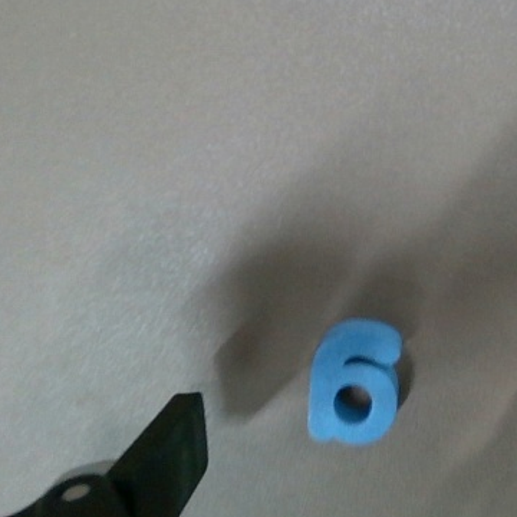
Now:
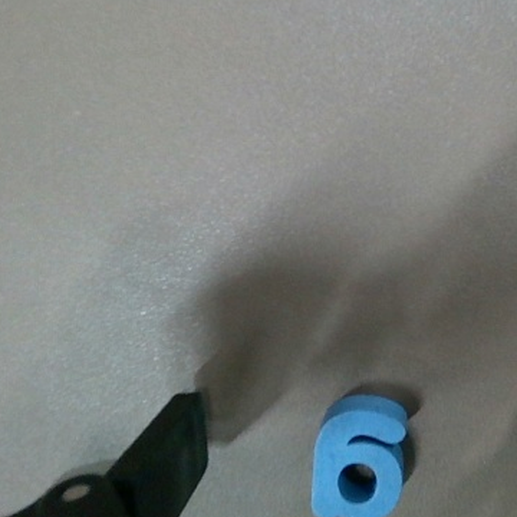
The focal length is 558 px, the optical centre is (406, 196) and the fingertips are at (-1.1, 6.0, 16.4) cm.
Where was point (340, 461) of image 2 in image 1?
[336, 383]
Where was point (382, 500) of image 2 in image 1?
[377, 421]
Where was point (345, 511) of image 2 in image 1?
[340, 432]
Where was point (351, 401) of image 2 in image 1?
[347, 324]
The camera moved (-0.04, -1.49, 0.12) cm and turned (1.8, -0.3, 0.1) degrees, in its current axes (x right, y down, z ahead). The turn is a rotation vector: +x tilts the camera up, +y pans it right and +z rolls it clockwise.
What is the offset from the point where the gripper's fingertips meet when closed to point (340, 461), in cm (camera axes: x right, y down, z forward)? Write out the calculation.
Same point in image 1: (336, 383)
Lens distortion: small
Corrected for the turn = (336, 383) rotated by (-1.8, 0.3, -0.1) degrees = (339, 403)
Shift in y = 403 - 461 = -58 px
Pixels from centre = 403 - 196 = 207 px
Depth = (focal length · move down - pixels from centre · move ahead) / shift = (558 · (-1.49) - 207 · 0.12) / (-58) = (-831.42 - 24.84) / (-58) = -856.26 / (-58) = 14.8 cm
Right of the camera = (x - centre x) · depth / focal length = (340 - 406) · 14.8 / 558 = -1.8 cm
Down from the camera = (y - centre y) · depth / focal length = (461 - 196) · 14.8 / 558 = 7.0 cm
Offset = (right, down, depth) - fingertips = (-1.8, 7.0, 14.8) - (-1.1, 6.0, 16.4) = (-0.7, 1.0, -1.6) cm
Would the fingertips close on that exact spot? yes
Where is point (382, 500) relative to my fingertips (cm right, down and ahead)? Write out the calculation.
Same point in image 1: (377, 421)
Lens distortion: small
Corrected for the turn = (377, 421) rotated by (-1.8, 0.3, -0.1) degrees = (380, 442)
Shift in y = 442 - 500 = -58 px
Pixels from centre = 442 - 196 = 246 px
Depth = (focal length · move down - pixels from centre · move ahead) / shift = (558 · (-1.49) - 246 · 0.12) / (-58) = (-831.42 - 29.52) / (-58) = -860.94 / (-58) = 14.8 cm
Right of the camera = (x - centre x) · depth / focal length = (382 - 406) · 14.8 / 558 = -0.6 cm
Down from the camera = (y - centre y) · depth / focal length = (500 - 196) · 14.8 / 558 = 8.1 cm
Offset = (right, down, depth) - fingertips = (-0.6, 8.1, 14.8) - (-1.1, 6.0, 16.4) = (0.5, 2.1, -1.6) cm
Would the fingertips close on that exact spot? no
